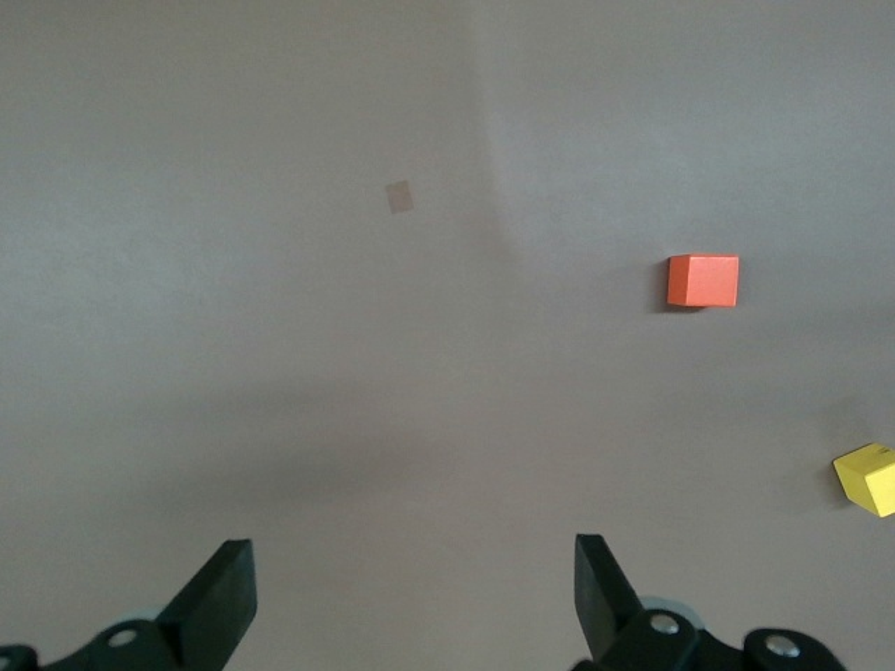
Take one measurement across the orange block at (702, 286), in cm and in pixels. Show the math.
True size ≈ 5.0 cm
Edge pixels: (701, 307), (704, 253)
Size in the image = sqrt((704 - 701)^2 + (307 - 253)^2) = 54 px
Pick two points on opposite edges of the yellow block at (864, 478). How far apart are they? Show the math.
True size ≈ 6.4 cm
Edge pixels: (864, 446), (864, 508)
Size in the image = 508 - 446 = 62 px
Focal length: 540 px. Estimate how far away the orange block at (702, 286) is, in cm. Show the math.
Depth = focal length * true size / size in the image = 540 * 5.0 / 54 = 50.0 cm
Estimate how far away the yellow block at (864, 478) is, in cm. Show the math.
Depth = focal length * true size / size in the image = 540 * 6.4 / 62 = 55.7 cm
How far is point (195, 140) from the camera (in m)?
0.542
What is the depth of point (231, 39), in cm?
53.0
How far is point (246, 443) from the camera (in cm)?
58.1
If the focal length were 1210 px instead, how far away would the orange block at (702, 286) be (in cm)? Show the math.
Depth = focal length * true size / size in the image = 1210 * 5.0 / 54 = 112.0 cm
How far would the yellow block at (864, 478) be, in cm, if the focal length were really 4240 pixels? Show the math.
Depth = focal length * true size / size in the image = 4240 * 6.4 / 62 = 437.7 cm
